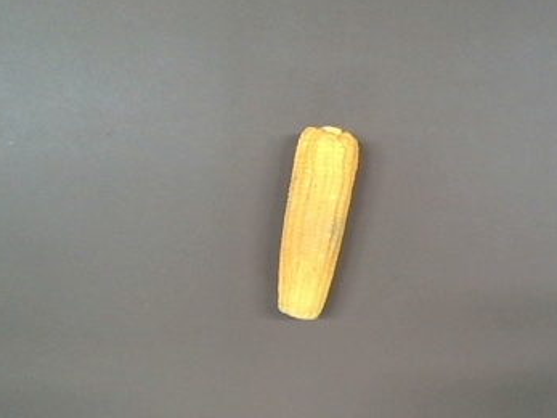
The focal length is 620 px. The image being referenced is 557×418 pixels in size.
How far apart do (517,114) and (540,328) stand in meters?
0.187

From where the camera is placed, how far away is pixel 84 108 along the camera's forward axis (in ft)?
1.781

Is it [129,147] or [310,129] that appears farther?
[129,147]

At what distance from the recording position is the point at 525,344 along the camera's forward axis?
0.524m

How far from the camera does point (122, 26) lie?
0.536 metres

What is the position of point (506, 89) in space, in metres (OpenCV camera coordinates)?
(0.191, -0.100, 0.514)

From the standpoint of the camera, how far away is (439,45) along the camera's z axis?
0.517 metres

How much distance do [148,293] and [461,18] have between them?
1.147ft

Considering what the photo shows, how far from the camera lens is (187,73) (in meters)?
0.535

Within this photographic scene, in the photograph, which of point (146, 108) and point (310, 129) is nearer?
point (310, 129)

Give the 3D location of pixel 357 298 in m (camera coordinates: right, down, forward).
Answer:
(0.069, 0.078, 0.534)

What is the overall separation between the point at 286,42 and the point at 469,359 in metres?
0.313

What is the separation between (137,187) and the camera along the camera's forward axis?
1.782 ft

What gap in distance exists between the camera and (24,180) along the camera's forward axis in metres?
0.550

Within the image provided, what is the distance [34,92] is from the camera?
0.545 meters

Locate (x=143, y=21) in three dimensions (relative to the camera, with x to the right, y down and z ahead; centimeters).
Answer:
(-10.7, -14.9, 53.5)

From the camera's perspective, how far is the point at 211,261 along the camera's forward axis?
542mm

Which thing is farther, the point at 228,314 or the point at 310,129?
the point at 228,314

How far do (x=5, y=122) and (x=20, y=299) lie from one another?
149mm

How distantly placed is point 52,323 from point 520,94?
1.466 ft

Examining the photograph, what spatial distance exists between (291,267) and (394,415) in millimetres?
171
